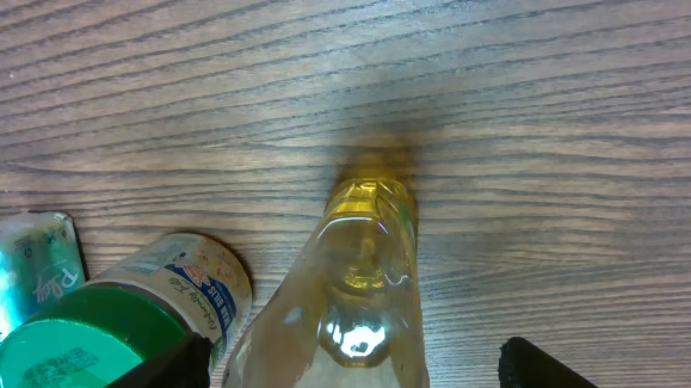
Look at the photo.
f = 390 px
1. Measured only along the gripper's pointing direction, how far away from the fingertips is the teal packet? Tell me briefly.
Around 3.3 inches forward.
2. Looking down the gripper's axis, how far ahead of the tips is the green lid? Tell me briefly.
Around 1.2 inches to go.
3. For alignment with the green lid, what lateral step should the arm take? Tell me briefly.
Maybe 3.4 inches to the left.
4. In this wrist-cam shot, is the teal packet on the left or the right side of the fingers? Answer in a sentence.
That's left.
